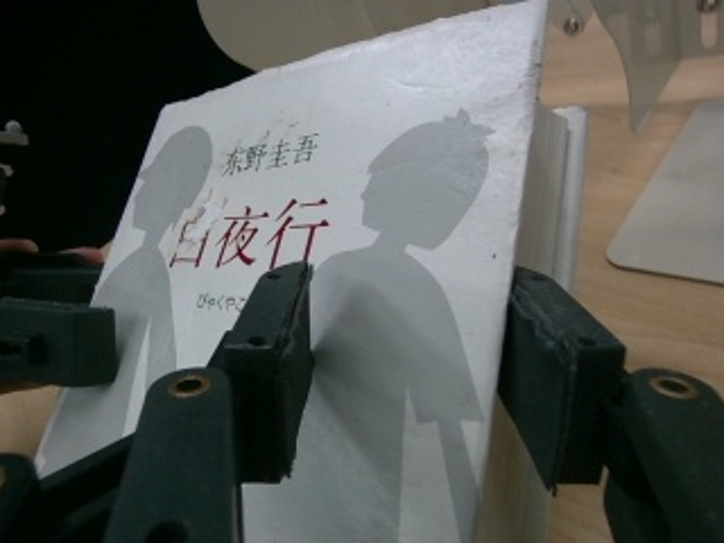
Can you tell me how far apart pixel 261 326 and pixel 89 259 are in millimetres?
202

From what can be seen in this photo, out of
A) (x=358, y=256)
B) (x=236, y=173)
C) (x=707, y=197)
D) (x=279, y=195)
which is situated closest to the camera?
(x=358, y=256)

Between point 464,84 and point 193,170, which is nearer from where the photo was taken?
point 464,84

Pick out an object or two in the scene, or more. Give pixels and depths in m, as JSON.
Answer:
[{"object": "cover", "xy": [392, 227], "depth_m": 0.101}]

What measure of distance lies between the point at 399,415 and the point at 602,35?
1.315 ft

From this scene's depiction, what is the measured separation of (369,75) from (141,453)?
10.7cm

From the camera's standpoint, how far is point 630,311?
188 mm

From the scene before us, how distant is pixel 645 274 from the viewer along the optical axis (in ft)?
0.64

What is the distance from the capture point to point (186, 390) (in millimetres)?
67

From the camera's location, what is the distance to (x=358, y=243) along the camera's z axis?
105mm

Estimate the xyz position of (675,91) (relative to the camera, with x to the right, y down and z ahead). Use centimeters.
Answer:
(18.1, -10.4, 28.2)

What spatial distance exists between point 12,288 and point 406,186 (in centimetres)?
18.3

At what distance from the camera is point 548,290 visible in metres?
0.08

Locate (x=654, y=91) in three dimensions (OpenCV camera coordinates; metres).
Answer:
(0.143, -0.088, 0.239)

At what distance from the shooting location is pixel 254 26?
309mm

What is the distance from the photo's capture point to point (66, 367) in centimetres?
14.2

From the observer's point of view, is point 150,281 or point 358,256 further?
point 150,281

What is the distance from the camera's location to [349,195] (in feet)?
0.37
